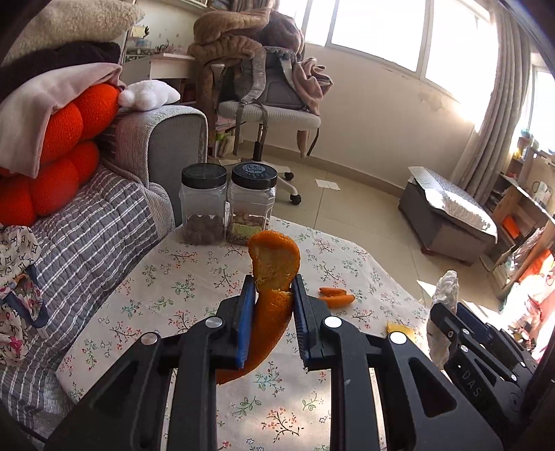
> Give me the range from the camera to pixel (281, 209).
1.120 meters.
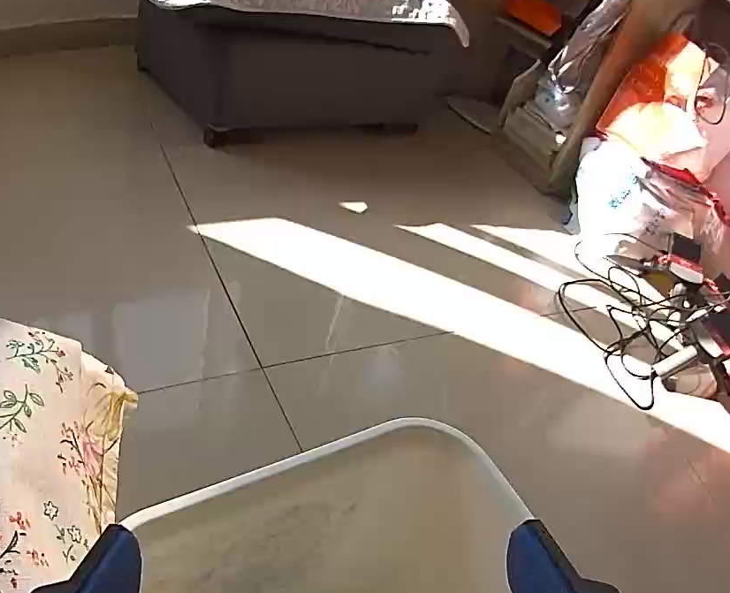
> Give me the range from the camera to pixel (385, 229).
0.948 meters.
